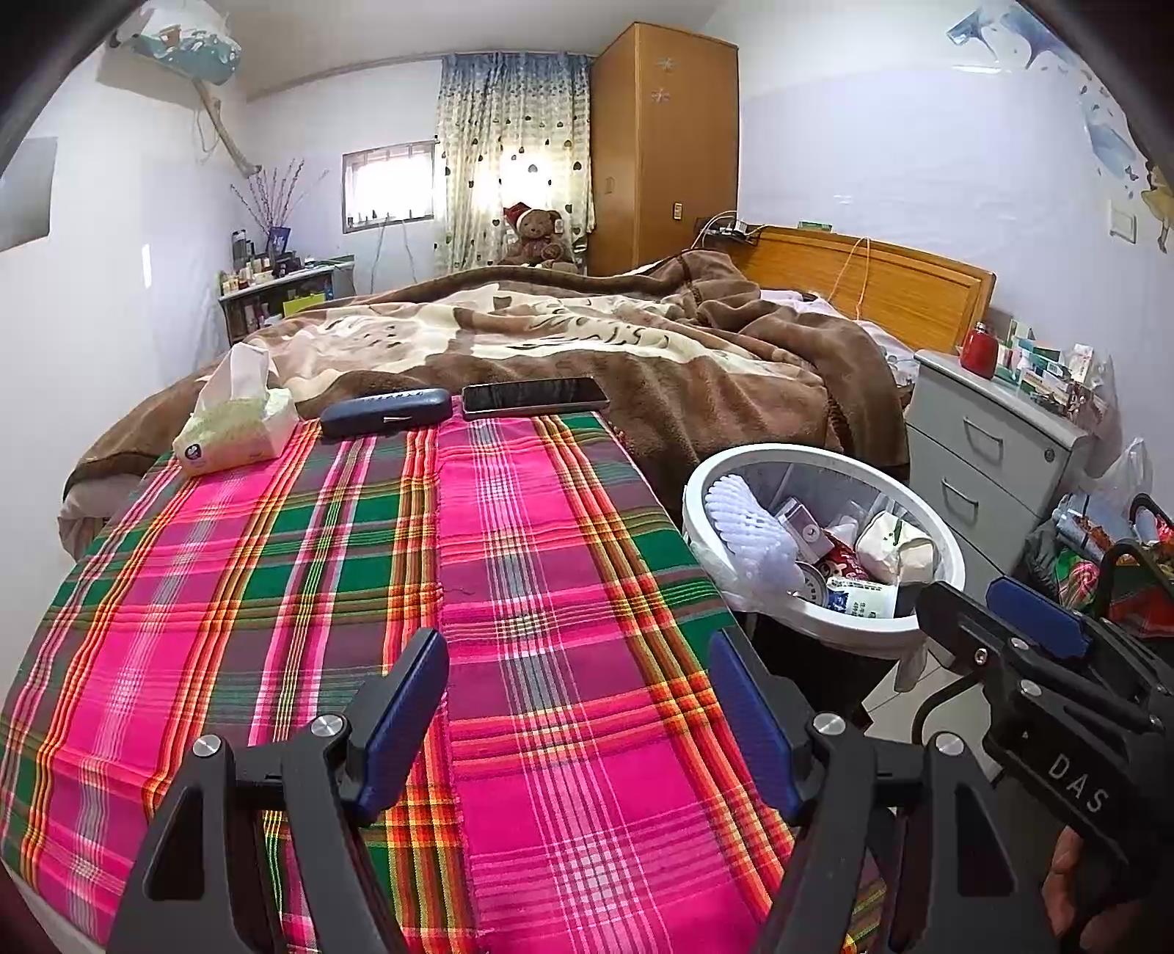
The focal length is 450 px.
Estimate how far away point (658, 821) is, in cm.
14.8
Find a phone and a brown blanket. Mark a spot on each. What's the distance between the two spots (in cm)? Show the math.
Phone: pixel (535, 397), depth: about 48.4 cm
Brown blanket: pixel (588, 331), depth: about 94.6 cm
Difference in the image plane: about 28.6 cm
Depth difference = 94.6 - 48.4 = 46.2 cm
Total distance = sqrt(difference in the image plane^2 + depth difference^2) = sqrt(28.6^2 + 46.2^2) = 54.3 cm
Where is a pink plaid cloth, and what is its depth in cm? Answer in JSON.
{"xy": [513, 588], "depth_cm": 25.8}
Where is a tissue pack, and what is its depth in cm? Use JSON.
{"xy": [234, 426], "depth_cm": 36.2}
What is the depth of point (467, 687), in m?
0.201
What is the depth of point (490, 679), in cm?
20.6
